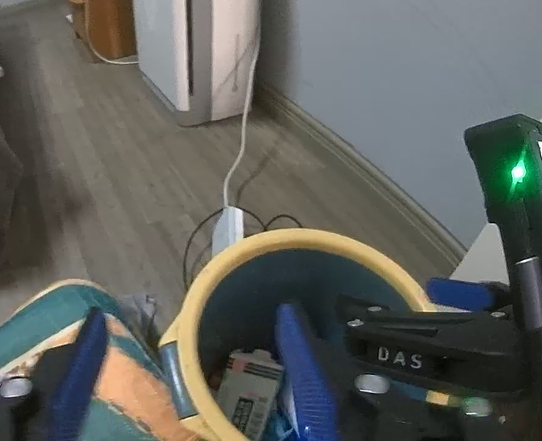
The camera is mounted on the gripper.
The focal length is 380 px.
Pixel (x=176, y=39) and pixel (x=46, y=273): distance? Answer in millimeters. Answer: 624 mm
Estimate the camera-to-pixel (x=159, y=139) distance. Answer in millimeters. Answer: 951 mm
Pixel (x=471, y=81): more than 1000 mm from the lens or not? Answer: nope
